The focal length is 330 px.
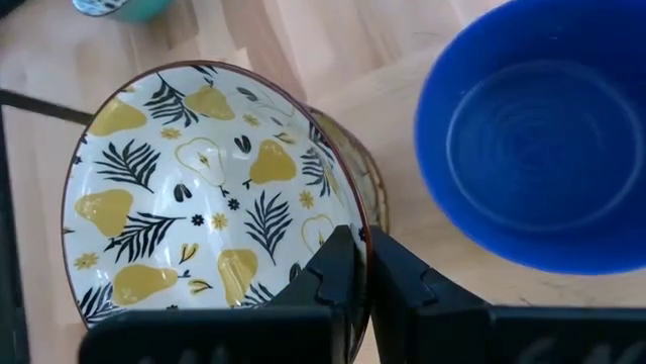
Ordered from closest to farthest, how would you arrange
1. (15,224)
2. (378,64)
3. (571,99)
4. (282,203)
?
(282,203), (571,99), (378,64), (15,224)

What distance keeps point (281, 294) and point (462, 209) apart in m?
0.131

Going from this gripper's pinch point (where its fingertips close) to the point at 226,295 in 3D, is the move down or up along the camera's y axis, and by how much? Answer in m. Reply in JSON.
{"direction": "down", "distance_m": 0.029}

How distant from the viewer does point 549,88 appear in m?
0.173

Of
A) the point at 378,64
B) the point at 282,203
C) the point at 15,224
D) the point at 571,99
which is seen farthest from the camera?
the point at 15,224

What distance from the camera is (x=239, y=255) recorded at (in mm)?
139

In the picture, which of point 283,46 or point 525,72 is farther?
point 283,46

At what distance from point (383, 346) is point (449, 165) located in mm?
132

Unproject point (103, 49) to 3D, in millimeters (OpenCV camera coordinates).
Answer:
(-271, -160, 388)

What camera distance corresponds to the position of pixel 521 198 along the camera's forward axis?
176 mm

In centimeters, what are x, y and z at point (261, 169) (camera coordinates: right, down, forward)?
(-2.8, -0.6, 13.5)

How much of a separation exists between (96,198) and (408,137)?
17.1 cm

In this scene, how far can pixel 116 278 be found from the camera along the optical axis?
0.133m

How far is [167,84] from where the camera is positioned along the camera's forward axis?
11.8cm

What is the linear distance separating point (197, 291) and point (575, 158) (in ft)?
0.640

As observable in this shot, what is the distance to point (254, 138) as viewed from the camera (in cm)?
13.1

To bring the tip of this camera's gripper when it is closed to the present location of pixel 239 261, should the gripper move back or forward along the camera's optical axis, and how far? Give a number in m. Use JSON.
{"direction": "forward", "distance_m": 0.030}

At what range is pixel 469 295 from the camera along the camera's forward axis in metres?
0.062

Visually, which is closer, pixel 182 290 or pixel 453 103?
pixel 182 290

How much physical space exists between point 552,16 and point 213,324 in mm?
180

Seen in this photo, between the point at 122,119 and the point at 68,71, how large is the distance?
1.293 feet

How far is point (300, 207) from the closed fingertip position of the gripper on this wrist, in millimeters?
32

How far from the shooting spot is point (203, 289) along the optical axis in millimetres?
138

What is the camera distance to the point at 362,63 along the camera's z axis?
10.22 inches

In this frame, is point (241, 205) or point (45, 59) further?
point (45, 59)

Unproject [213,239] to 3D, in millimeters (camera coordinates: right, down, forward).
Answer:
(-50, 24, 142)

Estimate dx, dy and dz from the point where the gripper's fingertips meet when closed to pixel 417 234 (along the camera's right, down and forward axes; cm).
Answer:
(4.5, 1.4, 9.5)
